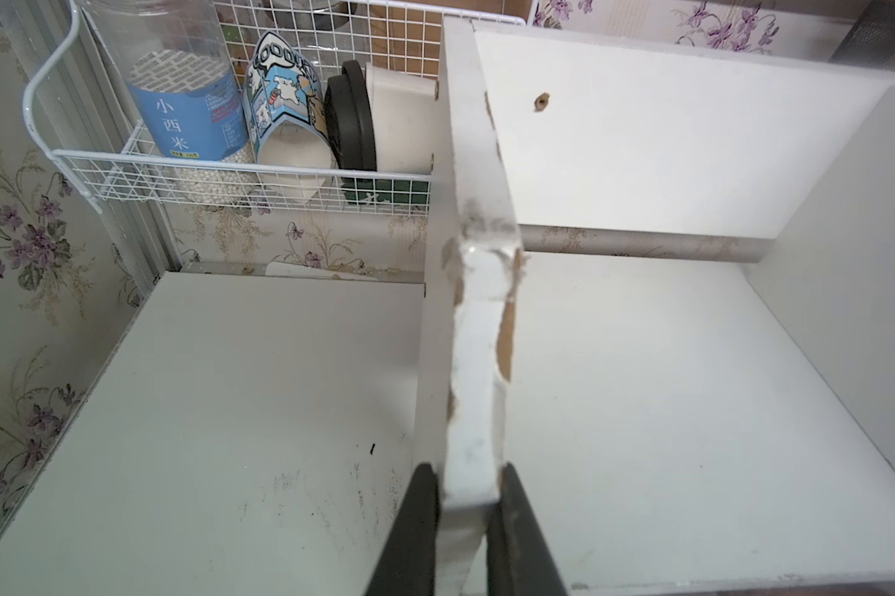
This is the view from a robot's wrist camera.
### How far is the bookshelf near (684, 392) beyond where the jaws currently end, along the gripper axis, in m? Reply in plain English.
Along the gripper's pointing direction, the bookshelf near (684, 392) lies ahead of the fingertips by 0.072 meters.

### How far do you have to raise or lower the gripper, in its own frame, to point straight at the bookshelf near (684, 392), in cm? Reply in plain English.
The TCP, moving up or down in the gripper's own frame to center on the bookshelf near (684, 392), needs to go 4.7 centimeters down.

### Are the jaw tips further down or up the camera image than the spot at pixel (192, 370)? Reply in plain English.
The jaw tips are further down in the camera image.

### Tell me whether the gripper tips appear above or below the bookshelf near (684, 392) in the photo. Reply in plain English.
In the photo, the gripper tips are below the bookshelf near (684, 392).

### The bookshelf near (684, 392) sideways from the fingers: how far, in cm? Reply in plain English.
Relative to the jaws, the side-to-side position of the bookshelf near (684, 392) is 9.4 centimeters to the right.

